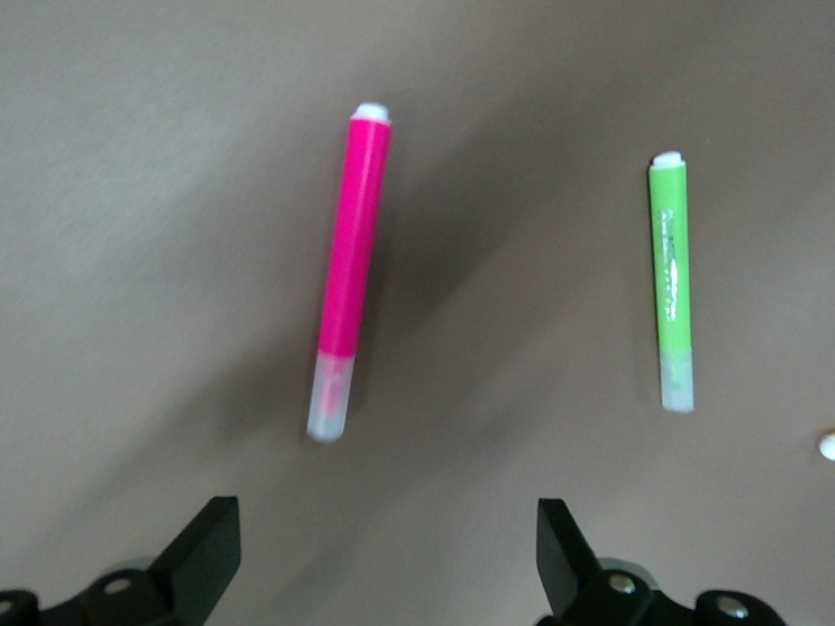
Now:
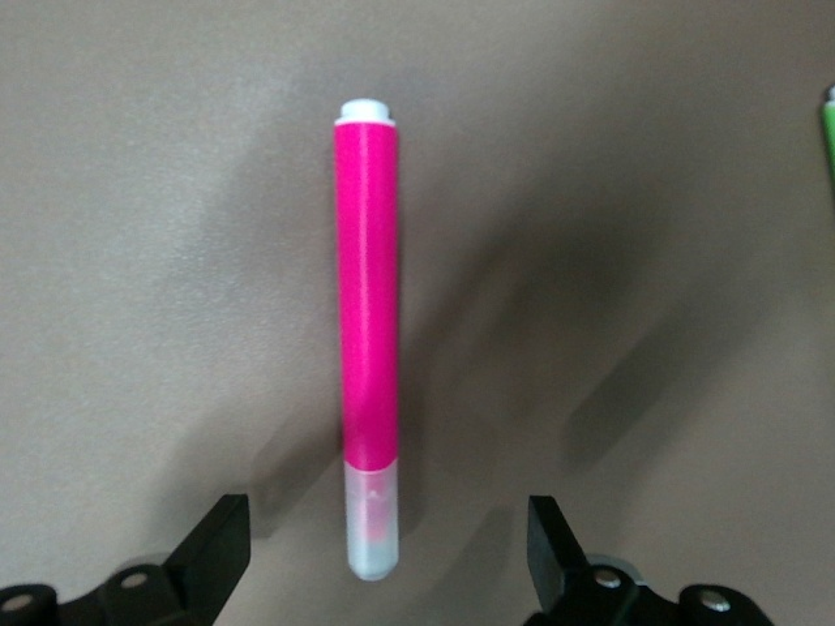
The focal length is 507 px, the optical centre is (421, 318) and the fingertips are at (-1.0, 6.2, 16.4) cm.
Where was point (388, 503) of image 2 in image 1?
[344, 387]
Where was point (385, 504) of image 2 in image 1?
[342, 387]
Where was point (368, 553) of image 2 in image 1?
[325, 419]
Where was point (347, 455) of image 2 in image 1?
[322, 345]
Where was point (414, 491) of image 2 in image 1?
[359, 391]
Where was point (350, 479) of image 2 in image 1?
[320, 363]
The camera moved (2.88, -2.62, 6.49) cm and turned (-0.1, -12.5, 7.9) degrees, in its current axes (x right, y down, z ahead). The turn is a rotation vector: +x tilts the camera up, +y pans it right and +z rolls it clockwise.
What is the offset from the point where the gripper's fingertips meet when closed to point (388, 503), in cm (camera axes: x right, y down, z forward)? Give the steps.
Match in image 1: (344, 387)
Lens distortion: small
With the camera's turn undone = (344, 387) rotated by (0.1, 12.5, -7.9) degrees = (465, 388)
Disparity in y = 388 - 503 = -115 px
Pixels from centre = 388 - 318 = 70 px
Depth = (focal length * move down - pixels from centre * move ahead) / disparity = (507 * (-2.62) - 70 * 6.49) / (-115) = (-1328.34 - 454.3) / (-115) = -1782.64 / (-115) = 15.5 cm
Right of the camera = (x - centre x) * depth / focal length = (388 - 421) * 15.5 / 507 = -1.0 cm
Down from the camera = (y - centre y) * depth / focal length = (503 - 318) * 15.5 / 507 = 5.7 cm
Offset = (right, down, depth) - fingertips = (-1.0, 5.7, 15.5) - (-1.0, 6.2, 16.4) = (0.0, -0.5, -0.9) cm
If I closed now, would that point be between the fingertips? yes
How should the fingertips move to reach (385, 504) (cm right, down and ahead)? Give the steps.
Match in image 1: (342, 387)
Lens distortion: small
With the camera's turn undone = (342, 387) rotated by (0.1, 12.5, -7.9) degrees = (463, 388)
Disparity in y = 388 - 504 = -116 px
Pixels from centre = 388 - 318 = 70 px
Depth = (focal length * move down - pixels from centre * move ahead) / disparity = (507 * (-2.62) - 70 * 6.49) / (-116) = (-1328.34 - 454.3) / (-116) = -1782.64 / (-116) = 15.4 cm
Right of the camera = (x - centre x) * depth / focal length = (385 - 421) * 15.4 / 507 = -1.1 cm
Down from the camera = (y - centre y) * depth / focal length = (504 - 318) * 15.4 / 507 = 5.6 cm
Offset = (right, down, depth) - fingertips = (-1.1, 5.6, 15.4) - (-1.0, 6.2, 16.4) = (-0.1, -0.6, -1.0) cm
If I closed now, would that point be between the fingertips? yes
